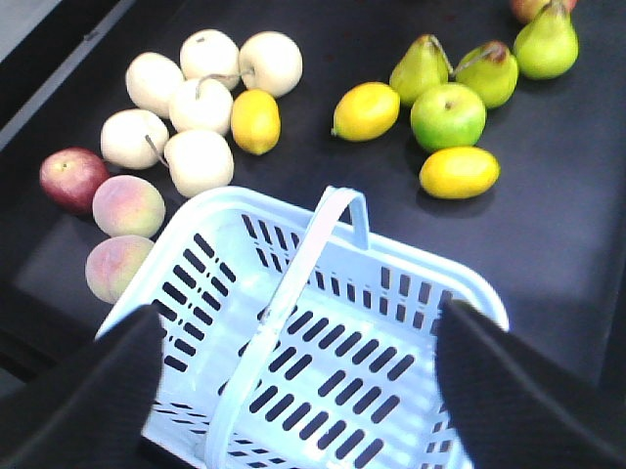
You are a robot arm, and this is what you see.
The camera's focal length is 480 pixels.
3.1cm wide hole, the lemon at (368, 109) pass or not no
